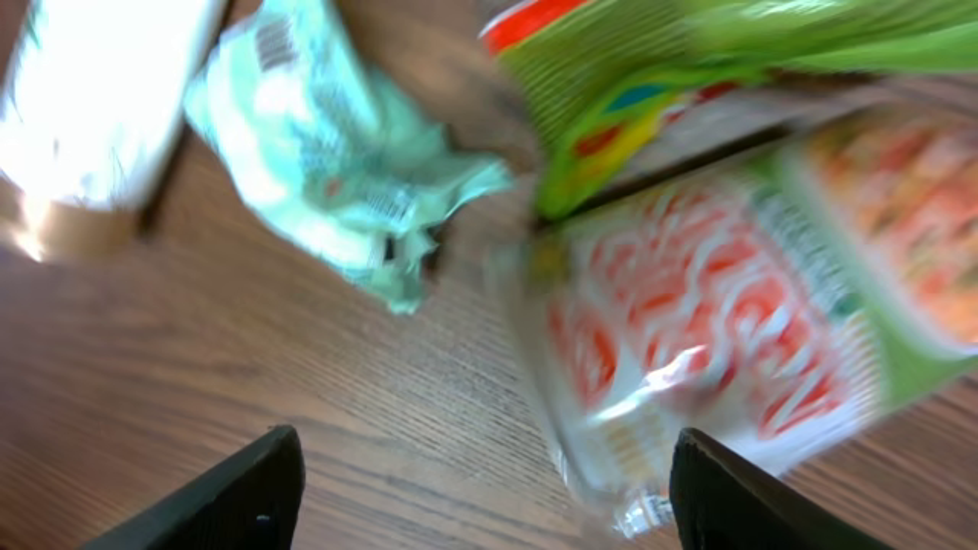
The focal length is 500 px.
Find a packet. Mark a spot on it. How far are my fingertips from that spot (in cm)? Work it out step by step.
Where the fingertips would meet: at (483, 455), depth ≈ 9.5 cm
Packet: at (352, 177), depth ≈ 15.6 cm
Ahead = object depth − fingertip depth = 15.6 − 9.5 = 6.1 cm
Right of the fingertips ≈ -4.1 cm
Down from the fingertips ≈ -6.5 cm
Distance = √(ahead² + right² + down²) = √(6.1² + (-4.1)² + (-6.5)²) = 9.8 cm
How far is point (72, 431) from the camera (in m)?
0.266
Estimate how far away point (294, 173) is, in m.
0.155
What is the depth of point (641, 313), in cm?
13.0
